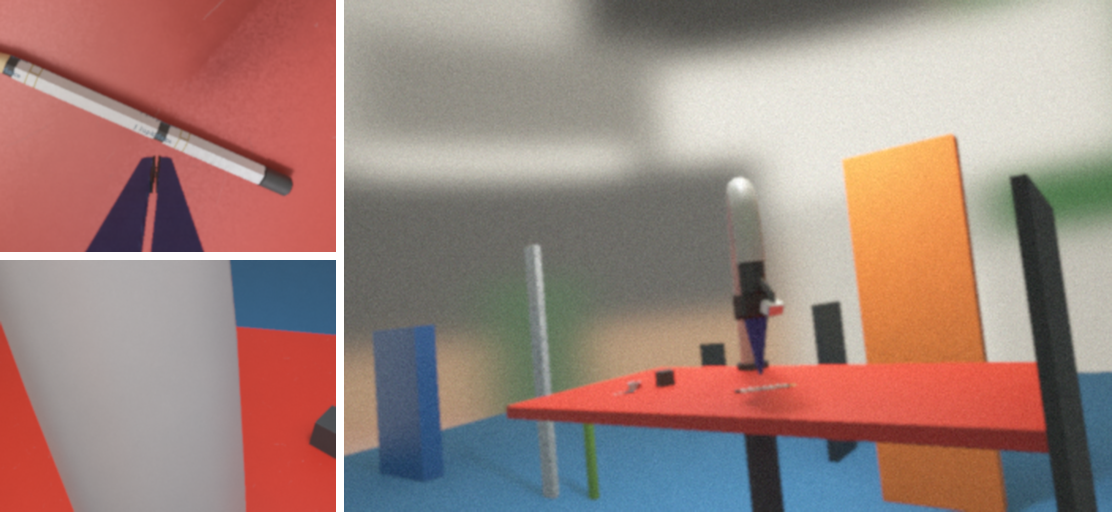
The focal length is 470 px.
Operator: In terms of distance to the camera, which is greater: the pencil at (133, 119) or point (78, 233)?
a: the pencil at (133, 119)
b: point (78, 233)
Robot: b: point (78, 233)
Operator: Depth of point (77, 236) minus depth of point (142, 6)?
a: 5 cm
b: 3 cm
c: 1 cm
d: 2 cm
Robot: a: 5 cm
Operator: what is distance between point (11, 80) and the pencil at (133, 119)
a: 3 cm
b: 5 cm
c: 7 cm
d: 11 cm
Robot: b: 5 cm
